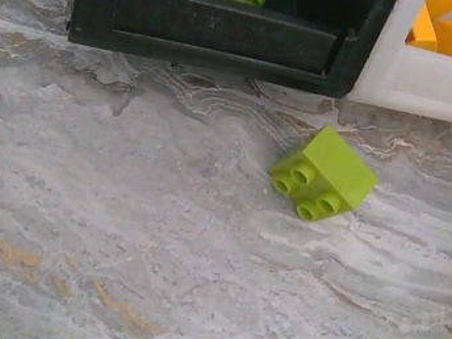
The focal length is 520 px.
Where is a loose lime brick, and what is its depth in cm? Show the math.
Position in the image: (323, 172)
Edge pixels: (298, 151), (349, 209)
Span in pixels = sqrt((349 - 298)^2 + (209 - 151)^2) = 77 px
True span ≈ 3.1 cm
Depth = focal length * true span / span in pixels = 520 * 3.1 / 77 = 20.9 cm
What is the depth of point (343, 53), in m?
0.210
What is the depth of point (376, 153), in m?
0.256
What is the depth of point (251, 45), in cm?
20.4
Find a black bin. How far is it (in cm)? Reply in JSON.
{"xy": [217, 42], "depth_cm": 20.1}
